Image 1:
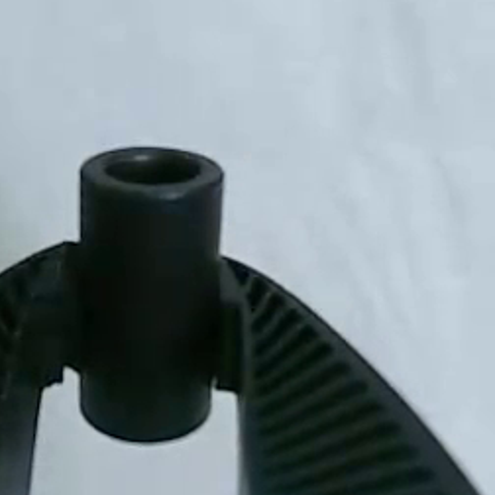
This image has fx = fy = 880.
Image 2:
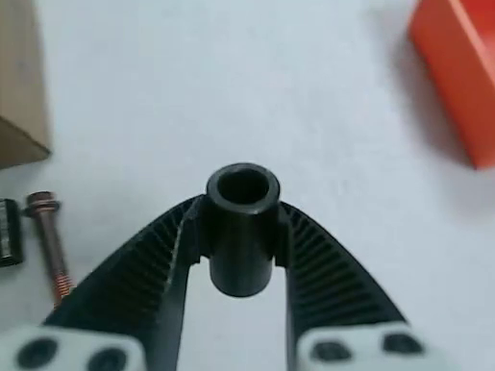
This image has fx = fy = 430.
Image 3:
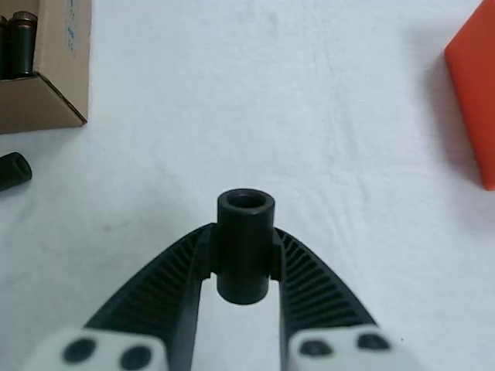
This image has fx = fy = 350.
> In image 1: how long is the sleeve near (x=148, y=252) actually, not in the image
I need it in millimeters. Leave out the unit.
43
